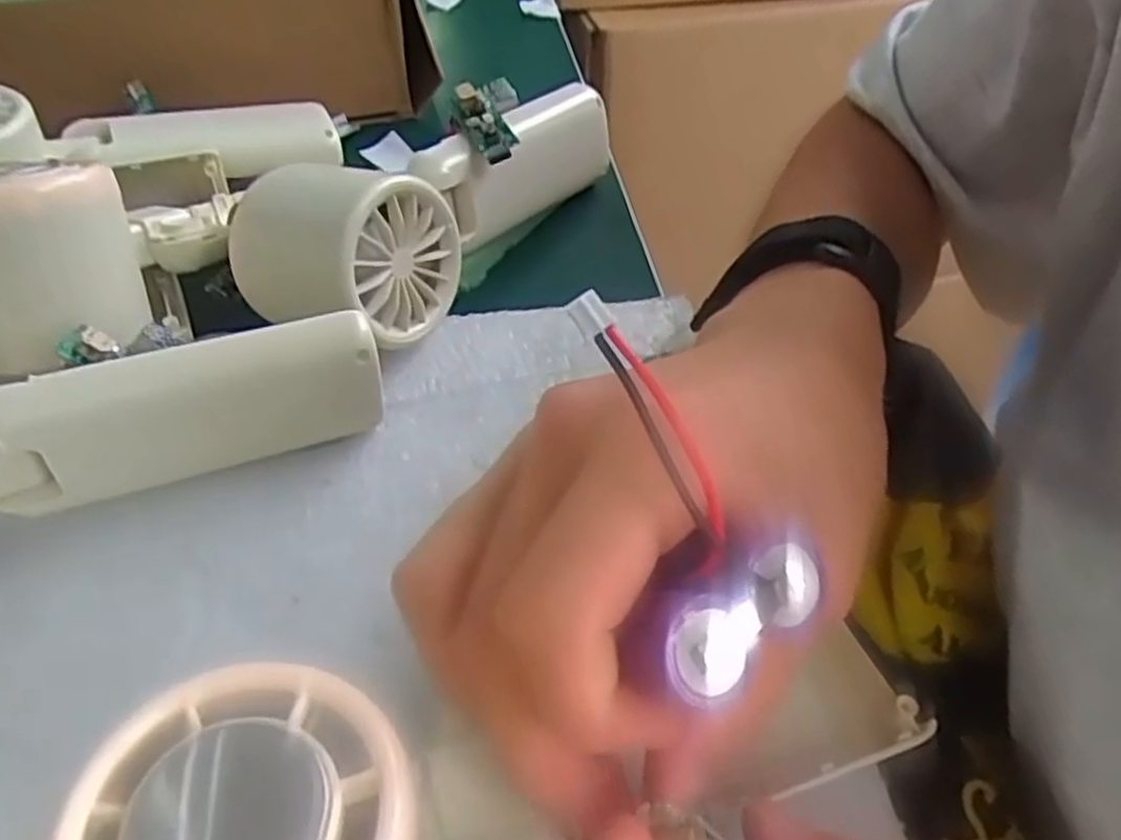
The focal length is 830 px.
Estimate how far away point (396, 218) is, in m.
0.279
